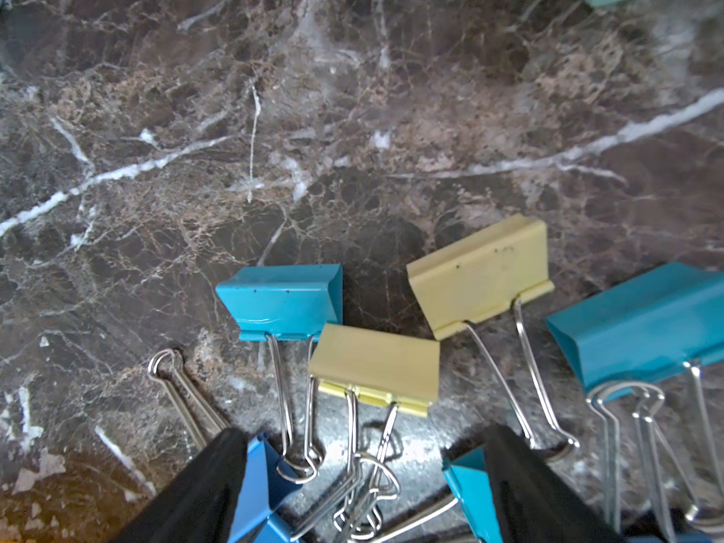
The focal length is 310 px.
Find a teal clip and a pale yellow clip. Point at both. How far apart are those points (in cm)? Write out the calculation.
Teal clip: pixel (661, 321), depth ~ 10.2 cm
Pale yellow clip: pixel (386, 366), depth ~ 11.9 cm
Difference across the image ~ 9.3 cm
Depth difference = 11.9 - 10.2 = 1.7 cm
Distance = sqrt(difference across the image**2 + depth difference**2) = sqrt(9.3**2 + 1.7**2) = 9.5 cm
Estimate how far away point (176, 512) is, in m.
0.063
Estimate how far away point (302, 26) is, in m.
0.141
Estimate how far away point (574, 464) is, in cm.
13.0
